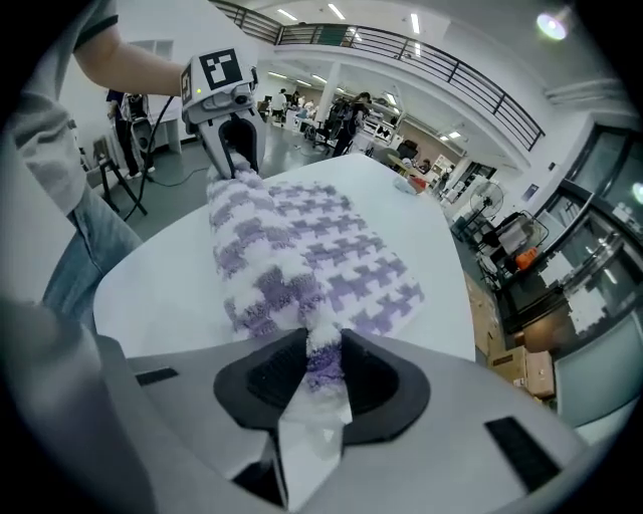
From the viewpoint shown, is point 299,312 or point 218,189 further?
point 218,189

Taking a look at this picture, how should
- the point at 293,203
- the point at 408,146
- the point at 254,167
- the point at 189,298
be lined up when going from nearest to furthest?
the point at 189,298
the point at 254,167
the point at 293,203
the point at 408,146

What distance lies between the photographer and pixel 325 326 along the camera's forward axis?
0.11 meters

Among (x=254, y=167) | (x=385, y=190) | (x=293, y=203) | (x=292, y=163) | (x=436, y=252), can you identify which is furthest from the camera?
(x=292, y=163)

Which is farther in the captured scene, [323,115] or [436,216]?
[323,115]

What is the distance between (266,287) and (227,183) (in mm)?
158

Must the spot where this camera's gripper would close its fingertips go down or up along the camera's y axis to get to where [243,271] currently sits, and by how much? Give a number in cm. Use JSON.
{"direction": "up", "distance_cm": 4.0}

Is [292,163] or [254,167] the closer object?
[254,167]

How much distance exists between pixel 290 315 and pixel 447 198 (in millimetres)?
5962

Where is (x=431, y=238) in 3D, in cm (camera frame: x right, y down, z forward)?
(32.8, -5.2, 40.5)

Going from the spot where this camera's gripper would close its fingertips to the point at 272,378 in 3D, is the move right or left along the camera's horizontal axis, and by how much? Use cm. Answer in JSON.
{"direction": "left", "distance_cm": 1.9}

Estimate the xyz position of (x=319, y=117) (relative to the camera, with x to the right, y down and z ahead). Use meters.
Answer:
(-0.110, -3.786, 3.320)

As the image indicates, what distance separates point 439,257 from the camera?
35.4cm

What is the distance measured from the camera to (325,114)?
3237 millimetres

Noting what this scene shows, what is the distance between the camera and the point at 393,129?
326.0cm

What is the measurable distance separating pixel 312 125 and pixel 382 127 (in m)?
1.96

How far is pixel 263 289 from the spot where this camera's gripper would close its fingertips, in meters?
0.05

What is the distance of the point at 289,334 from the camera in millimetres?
95

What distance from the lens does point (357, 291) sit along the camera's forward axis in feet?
0.65

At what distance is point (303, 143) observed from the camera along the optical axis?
3410 mm

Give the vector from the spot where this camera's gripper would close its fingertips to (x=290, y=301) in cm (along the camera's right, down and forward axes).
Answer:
(-1.9, -1.7, 0.7)

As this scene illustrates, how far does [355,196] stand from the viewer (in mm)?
386

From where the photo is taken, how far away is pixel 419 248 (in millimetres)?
338

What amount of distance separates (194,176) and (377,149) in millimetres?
2824

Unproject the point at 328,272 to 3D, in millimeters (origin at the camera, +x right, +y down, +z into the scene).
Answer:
(5, 23, 203)

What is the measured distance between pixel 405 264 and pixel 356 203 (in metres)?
0.19

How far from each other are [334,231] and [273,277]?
164 mm
